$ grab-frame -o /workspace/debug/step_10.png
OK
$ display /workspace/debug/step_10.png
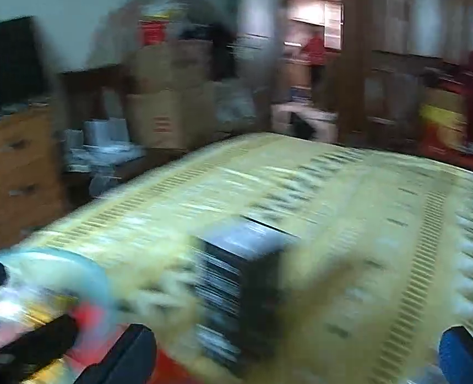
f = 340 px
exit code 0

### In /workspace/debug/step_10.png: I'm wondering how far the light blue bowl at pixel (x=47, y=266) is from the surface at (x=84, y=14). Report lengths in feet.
About 5.4 feet.

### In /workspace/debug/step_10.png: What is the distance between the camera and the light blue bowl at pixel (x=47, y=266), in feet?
About 1.6 feet.

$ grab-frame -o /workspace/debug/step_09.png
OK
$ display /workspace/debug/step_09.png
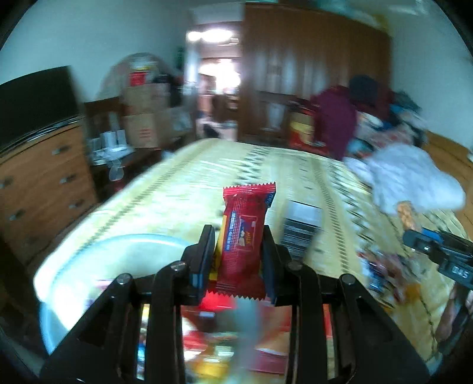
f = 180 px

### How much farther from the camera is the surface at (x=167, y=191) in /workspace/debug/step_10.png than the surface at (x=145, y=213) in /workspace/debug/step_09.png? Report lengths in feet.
1.3 feet.

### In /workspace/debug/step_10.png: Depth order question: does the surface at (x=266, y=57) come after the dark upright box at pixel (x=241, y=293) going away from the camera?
Yep.

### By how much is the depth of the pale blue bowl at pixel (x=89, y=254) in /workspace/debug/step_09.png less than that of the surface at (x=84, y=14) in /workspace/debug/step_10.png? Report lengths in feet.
4.4 feet.

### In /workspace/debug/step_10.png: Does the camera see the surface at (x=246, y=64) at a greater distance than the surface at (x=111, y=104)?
Yep.

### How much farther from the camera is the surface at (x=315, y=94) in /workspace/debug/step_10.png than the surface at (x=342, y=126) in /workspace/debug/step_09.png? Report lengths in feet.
7.5 feet.

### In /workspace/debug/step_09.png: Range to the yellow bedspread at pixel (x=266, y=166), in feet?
About 3.2 feet.

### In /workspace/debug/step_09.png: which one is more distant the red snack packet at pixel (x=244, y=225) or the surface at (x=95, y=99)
The surface at (x=95, y=99).

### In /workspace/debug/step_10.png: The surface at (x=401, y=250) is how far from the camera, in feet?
About 2.0 feet.

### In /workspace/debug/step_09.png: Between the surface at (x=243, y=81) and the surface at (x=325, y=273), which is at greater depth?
The surface at (x=243, y=81).

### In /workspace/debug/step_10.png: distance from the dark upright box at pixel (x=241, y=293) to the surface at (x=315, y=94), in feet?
About 11.9 feet.

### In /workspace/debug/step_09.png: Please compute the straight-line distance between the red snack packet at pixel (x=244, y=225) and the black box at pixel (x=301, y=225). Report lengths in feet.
About 0.8 feet.

